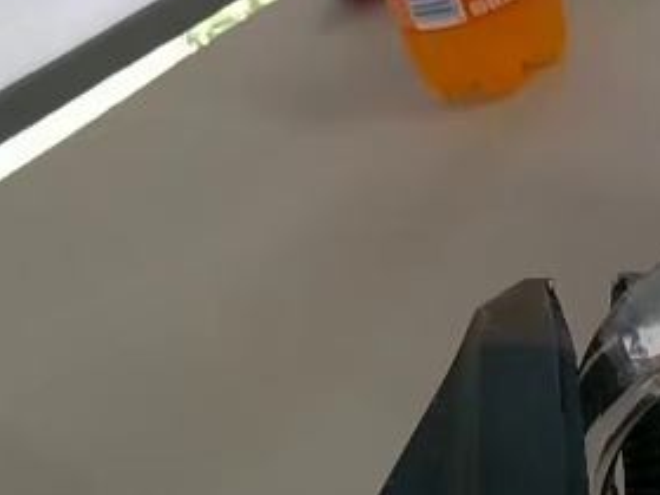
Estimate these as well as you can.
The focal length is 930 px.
Question: Estimate the distance between the camera and point (540, 390).
Answer: around 71 millimeters

Question: Looking at this photo, what's the depth of point (1, 17)?
Answer: around 666 millimeters

Question: Is point (180, 74) less than 240 millimeters out from the lens?
Answer: no

Question: Which one is closer to the lens, point (444, 173) or point (185, 76), in this image?
Answer: point (444, 173)

